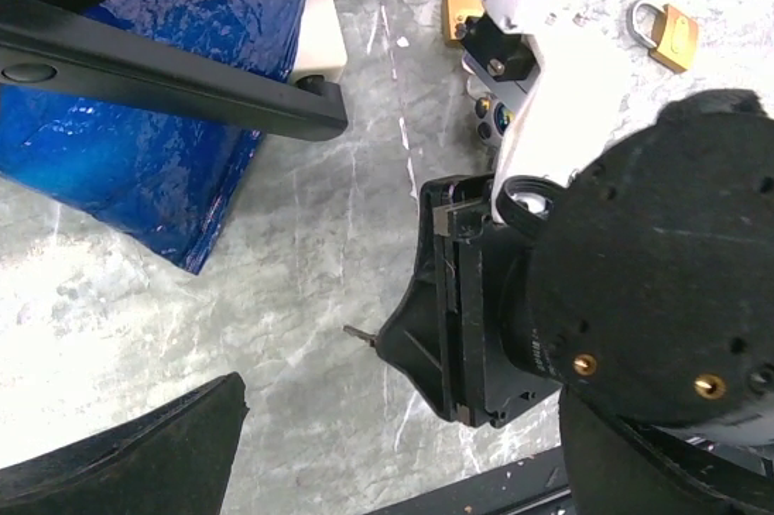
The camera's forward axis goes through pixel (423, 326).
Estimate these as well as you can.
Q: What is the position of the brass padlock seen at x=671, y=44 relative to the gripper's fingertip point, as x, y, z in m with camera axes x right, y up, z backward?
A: 0.178, 0.214, -0.230
